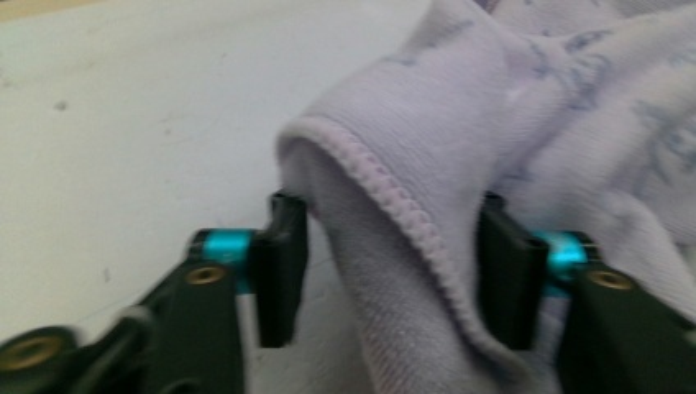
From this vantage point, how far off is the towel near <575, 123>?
11.3 centimeters
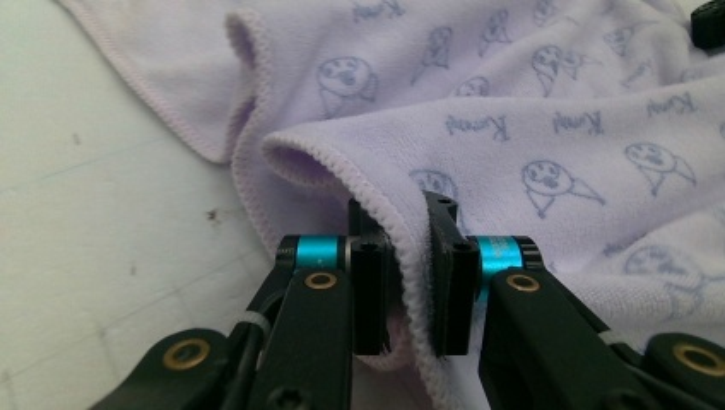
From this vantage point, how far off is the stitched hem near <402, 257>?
8.1 centimeters
